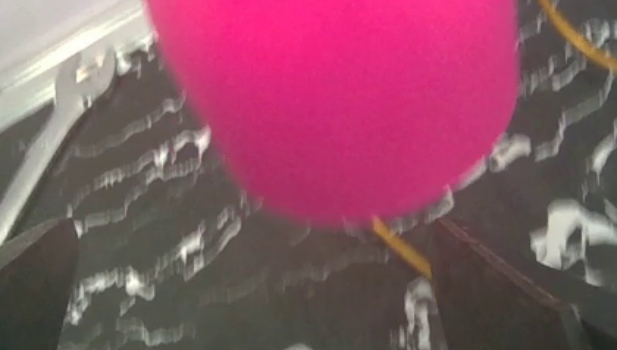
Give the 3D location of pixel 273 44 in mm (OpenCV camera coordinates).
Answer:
(-7, -26, 125)

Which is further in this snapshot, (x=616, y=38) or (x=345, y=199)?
(x=616, y=38)

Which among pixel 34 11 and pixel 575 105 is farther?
pixel 34 11

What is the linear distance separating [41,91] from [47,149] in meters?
0.057

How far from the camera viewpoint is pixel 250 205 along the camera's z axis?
36.9 centimetres

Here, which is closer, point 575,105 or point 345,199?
point 345,199

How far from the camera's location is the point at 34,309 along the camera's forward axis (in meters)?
0.118

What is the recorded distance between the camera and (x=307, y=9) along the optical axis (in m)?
0.119

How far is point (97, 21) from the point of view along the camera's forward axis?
487mm

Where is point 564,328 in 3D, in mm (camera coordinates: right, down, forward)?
(34, 20, 87)

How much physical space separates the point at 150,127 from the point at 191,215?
0.073m

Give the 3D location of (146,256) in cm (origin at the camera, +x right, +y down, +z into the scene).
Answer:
(-9.6, 4.8, 37.0)

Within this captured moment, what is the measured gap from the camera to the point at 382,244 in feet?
1.116

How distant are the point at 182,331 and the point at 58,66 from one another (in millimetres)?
229

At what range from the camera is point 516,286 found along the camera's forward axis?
10.3cm

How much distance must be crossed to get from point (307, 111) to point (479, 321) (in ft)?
0.177

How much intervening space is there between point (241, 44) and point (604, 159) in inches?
10.29

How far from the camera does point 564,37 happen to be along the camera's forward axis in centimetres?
36.5

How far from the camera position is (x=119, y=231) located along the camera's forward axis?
1.253ft

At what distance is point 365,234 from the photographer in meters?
0.344

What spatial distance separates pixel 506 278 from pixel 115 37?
1.338 feet

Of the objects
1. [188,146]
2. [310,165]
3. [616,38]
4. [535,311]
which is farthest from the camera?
[188,146]

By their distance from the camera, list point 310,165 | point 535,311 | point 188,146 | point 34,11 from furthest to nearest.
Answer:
point 34,11 → point 188,146 → point 310,165 → point 535,311
